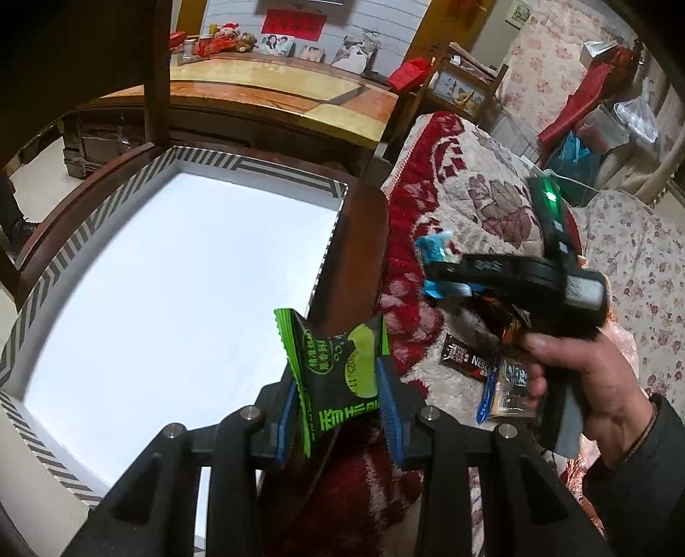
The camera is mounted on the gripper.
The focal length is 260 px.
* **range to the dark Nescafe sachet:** 21.7 cm.
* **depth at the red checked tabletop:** Red checked tabletop not found.
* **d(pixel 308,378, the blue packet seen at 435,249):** 21.6 cm.
